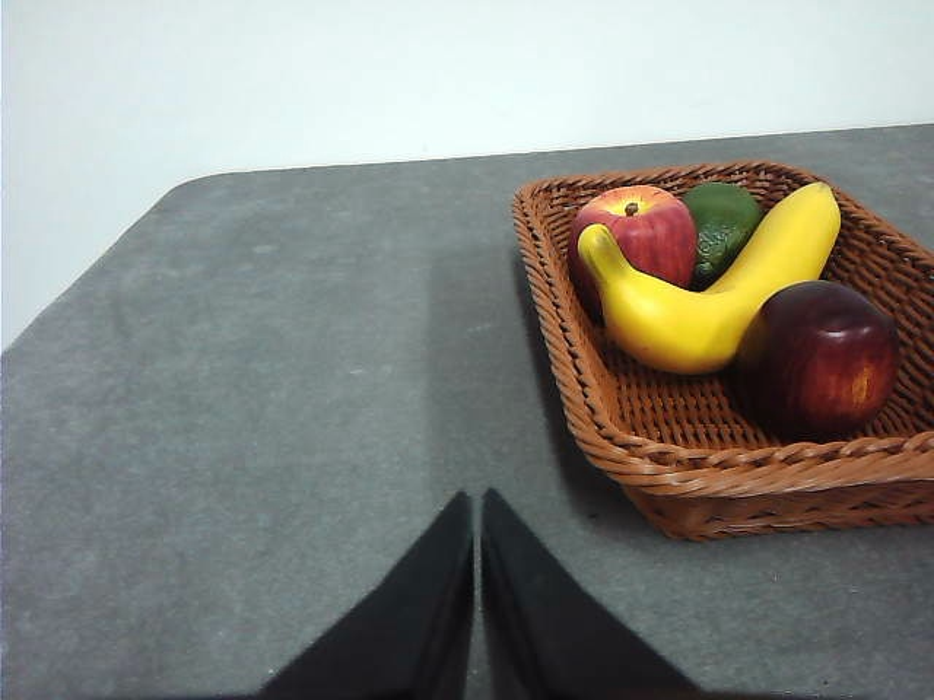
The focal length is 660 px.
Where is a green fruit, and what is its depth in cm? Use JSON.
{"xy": [724, 222], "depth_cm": 38.2}
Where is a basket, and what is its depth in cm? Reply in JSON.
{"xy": [699, 465], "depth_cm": 20.8}
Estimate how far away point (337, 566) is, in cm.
25.9
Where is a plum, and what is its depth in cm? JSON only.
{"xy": [817, 360], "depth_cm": 26.2}
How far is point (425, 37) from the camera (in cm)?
63.2
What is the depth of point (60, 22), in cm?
60.5
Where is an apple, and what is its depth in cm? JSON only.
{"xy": [639, 234], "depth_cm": 33.9}
